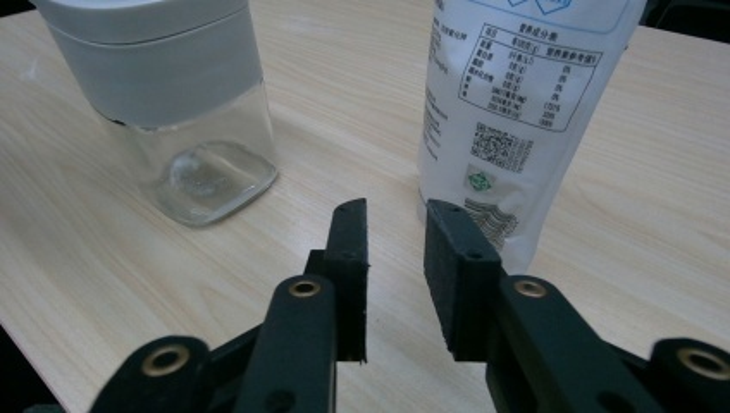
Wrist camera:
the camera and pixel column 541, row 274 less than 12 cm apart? No.
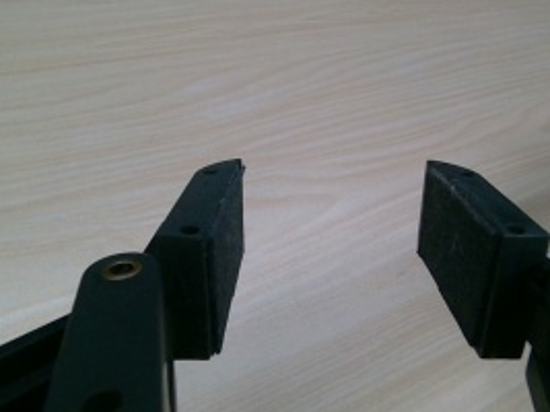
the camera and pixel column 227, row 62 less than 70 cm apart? Yes.
